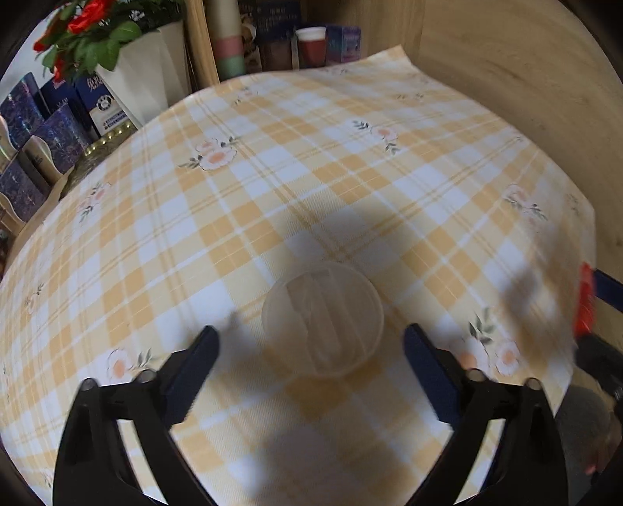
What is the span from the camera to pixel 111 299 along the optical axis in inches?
5.57

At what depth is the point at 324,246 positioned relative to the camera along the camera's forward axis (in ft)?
0.52

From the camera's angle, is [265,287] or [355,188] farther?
[355,188]

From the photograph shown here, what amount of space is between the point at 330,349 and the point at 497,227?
7.09 inches

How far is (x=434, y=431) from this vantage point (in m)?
0.10

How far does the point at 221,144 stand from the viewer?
0.23 metres

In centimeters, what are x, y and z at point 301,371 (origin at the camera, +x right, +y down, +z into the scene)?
(-0.4, 6.1, 12.0)

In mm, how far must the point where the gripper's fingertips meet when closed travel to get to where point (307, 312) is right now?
8

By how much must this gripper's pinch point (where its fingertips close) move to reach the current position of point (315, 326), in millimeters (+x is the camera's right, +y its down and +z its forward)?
(3, 4, 2)

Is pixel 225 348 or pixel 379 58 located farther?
pixel 379 58

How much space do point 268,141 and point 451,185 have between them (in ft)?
0.61

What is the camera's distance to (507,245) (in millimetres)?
156

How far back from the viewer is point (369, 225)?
16.7cm

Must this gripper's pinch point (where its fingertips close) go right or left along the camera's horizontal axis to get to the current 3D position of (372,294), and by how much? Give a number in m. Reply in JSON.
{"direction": "right", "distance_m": 0.038}

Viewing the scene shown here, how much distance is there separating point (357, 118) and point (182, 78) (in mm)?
325

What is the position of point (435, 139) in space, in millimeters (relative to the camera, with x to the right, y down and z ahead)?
(148, -140, 229)

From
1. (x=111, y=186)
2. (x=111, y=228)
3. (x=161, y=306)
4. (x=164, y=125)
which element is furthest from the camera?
(x=164, y=125)

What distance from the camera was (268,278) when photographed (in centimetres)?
14.9

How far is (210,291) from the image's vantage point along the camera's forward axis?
0.475 ft

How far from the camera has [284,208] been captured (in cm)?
17.7

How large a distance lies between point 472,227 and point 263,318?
176 millimetres

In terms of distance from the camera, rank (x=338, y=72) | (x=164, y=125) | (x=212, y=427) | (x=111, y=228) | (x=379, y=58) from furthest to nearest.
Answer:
(x=379, y=58) → (x=338, y=72) → (x=164, y=125) → (x=111, y=228) → (x=212, y=427)

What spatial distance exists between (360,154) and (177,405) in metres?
0.23

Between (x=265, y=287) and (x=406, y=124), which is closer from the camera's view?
(x=265, y=287)

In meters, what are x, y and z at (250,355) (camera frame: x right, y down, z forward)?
(-0.033, 0.055, 0.125)

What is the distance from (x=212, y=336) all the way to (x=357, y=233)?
0.372 feet

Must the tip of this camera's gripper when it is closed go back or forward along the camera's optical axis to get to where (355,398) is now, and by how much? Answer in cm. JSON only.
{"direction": "back", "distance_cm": 1.9}
